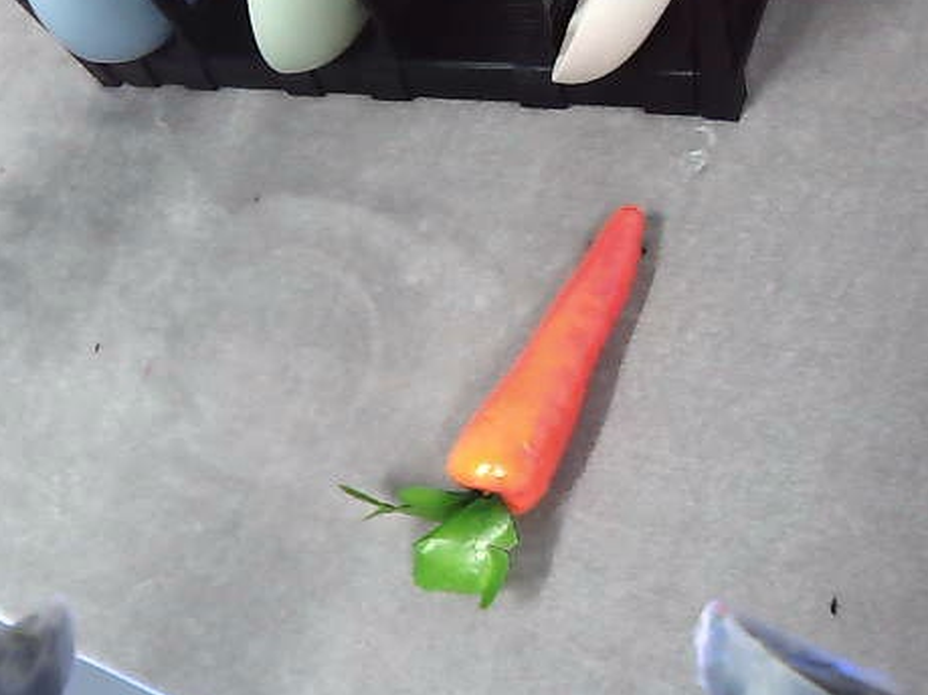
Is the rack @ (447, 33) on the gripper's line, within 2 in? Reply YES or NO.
NO
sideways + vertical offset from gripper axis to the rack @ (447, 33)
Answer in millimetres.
Move the gripper 28 mm right and 104 mm up.
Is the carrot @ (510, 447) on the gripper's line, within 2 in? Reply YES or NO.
NO
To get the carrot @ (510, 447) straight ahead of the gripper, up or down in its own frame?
You'd move down.
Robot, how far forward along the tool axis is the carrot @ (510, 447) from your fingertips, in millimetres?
Estimated 212 mm.
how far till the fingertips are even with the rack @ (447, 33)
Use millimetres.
Estimated 397 mm.
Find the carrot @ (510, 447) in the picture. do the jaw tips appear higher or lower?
In the picture, the jaw tips appear lower than the carrot @ (510, 447).
